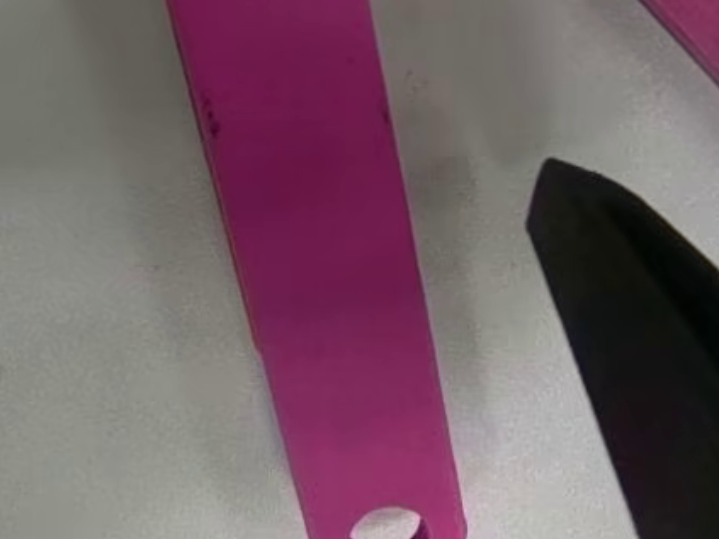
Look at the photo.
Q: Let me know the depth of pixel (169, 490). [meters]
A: I'd estimate 0.147 meters.
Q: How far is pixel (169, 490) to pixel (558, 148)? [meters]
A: I get 0.066 meters.
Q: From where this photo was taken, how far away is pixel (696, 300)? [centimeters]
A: Around 10.1 centimeters.
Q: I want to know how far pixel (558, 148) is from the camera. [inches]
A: 5.4 inches, roughly.
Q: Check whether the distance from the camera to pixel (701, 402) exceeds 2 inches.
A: yes
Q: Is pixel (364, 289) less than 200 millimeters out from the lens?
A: yes
